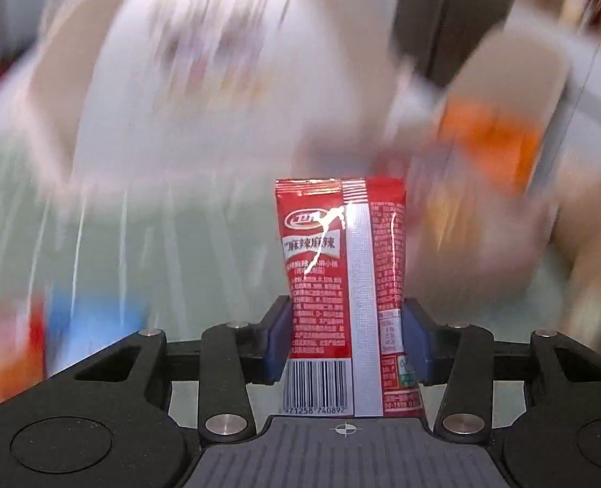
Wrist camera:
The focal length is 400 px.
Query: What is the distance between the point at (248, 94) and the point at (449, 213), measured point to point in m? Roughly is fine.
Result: Around 0.26 metres.
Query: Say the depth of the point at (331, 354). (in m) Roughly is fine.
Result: Around 0.15 metres.
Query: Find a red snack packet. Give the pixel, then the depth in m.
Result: (343, 285), 0.16 metres
